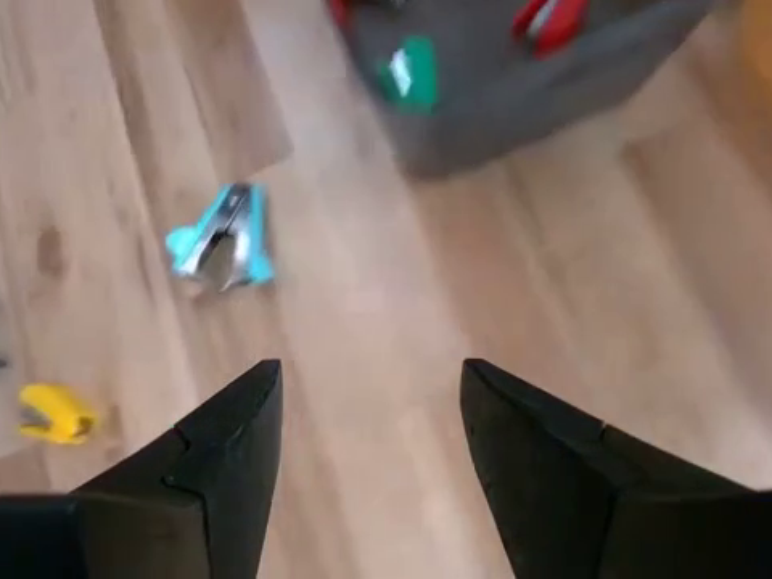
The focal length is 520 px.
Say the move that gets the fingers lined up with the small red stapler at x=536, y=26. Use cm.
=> Go 8.3 centimeters right and 8.6 centimeters up.
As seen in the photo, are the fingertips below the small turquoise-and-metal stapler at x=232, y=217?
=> Yes.
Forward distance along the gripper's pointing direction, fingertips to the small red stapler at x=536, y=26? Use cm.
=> About 16.7 centimeters.
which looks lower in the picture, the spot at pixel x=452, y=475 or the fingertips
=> The spot at pixel x=452, y=475 is lower in the picture.
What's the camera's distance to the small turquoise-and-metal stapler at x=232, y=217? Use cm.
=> Maybe 25.7 centimeters.
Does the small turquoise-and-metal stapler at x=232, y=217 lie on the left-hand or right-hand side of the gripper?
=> Confirmed: left.
